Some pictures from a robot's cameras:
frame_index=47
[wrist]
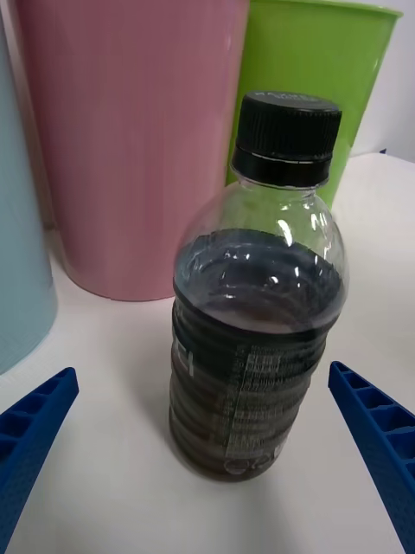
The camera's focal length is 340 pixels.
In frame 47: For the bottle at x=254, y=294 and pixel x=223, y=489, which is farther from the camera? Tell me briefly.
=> Looks like pixel x=223, y=489.
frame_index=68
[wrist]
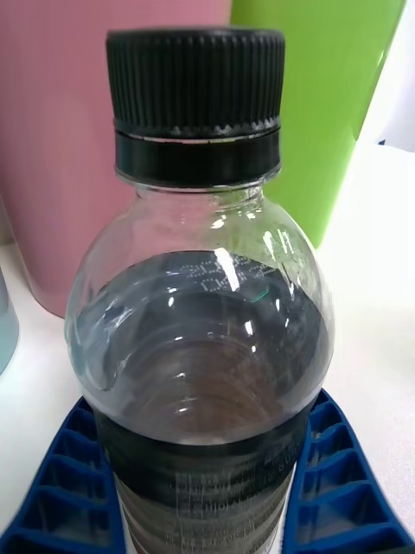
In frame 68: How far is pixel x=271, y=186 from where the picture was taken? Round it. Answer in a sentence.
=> That's 29 cm.
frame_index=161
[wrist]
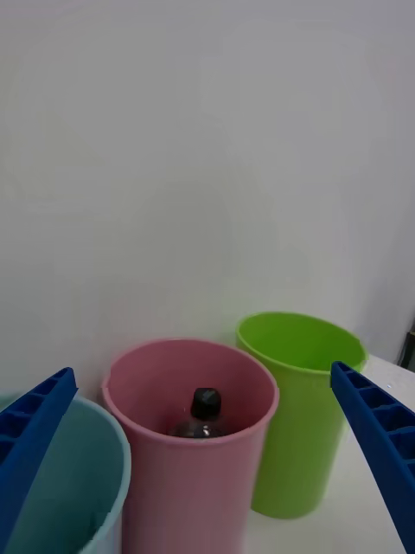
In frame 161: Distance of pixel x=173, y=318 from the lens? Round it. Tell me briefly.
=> Estimated at 42 cm.
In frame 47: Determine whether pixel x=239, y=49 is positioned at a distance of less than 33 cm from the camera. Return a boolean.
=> True
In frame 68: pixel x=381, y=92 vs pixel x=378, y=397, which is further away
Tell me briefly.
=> Looks like pixel x=381, y=92.
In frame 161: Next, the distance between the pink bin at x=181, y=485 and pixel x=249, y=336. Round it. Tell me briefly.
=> Estimated: 24 cm.
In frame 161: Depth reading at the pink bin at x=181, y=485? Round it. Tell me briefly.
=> 26 cm, roughly.
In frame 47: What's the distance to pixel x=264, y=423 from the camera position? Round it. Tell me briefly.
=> Estimated at 15 cm.
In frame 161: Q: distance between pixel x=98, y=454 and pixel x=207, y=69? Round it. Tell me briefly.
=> About 38 cm, straight-line.
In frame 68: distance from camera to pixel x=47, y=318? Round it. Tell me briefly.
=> Roughly 25 cm.
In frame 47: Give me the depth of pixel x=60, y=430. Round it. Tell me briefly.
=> Looks like 20 cm.
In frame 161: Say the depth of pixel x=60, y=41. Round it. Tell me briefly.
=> About 25 cm.
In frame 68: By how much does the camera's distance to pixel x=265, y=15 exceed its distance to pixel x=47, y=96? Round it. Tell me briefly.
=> 7 cm behind.
